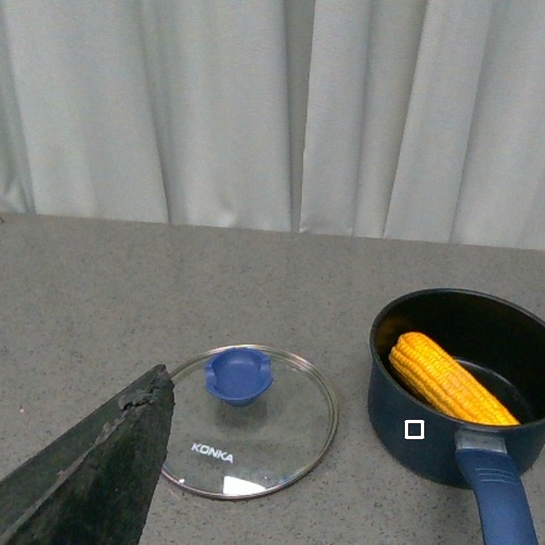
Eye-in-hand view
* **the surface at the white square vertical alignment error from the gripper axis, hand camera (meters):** down: 0.211
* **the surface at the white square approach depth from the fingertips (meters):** 0.195
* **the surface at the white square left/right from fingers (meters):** right: 0.052
